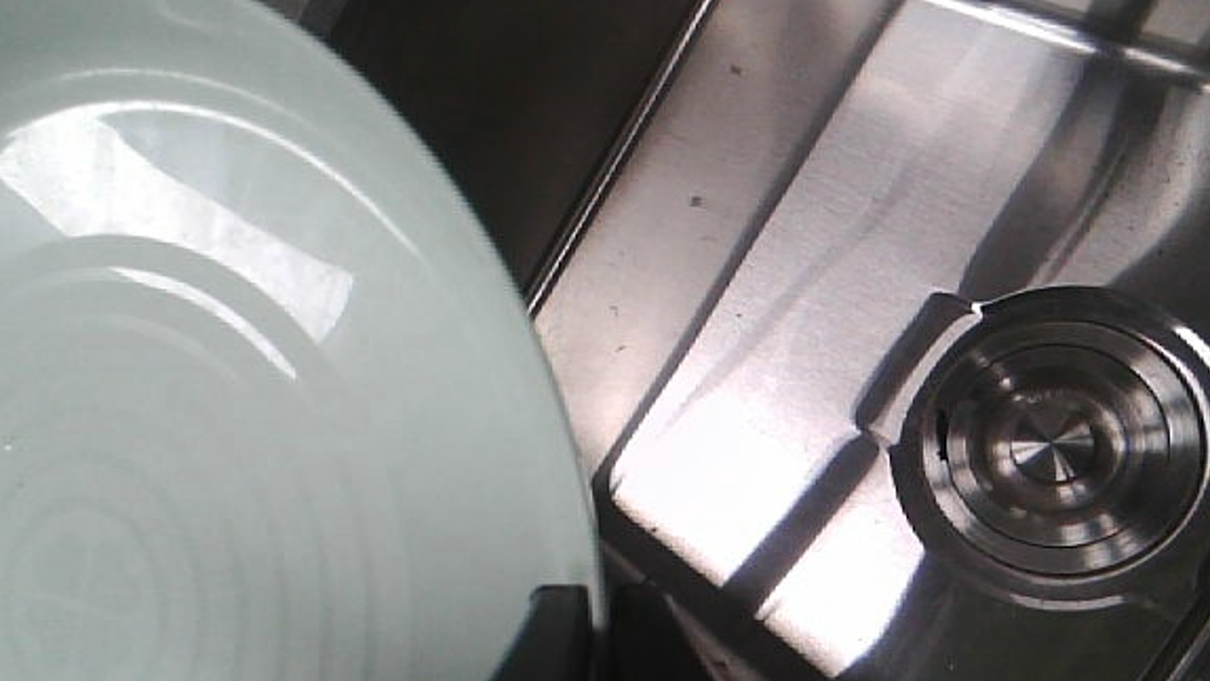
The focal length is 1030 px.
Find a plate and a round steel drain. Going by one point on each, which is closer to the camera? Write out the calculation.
Plate: pixel (256, 481), depth ≈ 15.4 cm
Round steel drain: pixel (1057, 445), depth ≈ 45.3 cm
Compare the depths: 15.4 < 45.3
Closer to the camera: plate
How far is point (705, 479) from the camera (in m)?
0.54
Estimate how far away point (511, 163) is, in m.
0.53
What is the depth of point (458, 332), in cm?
14.7
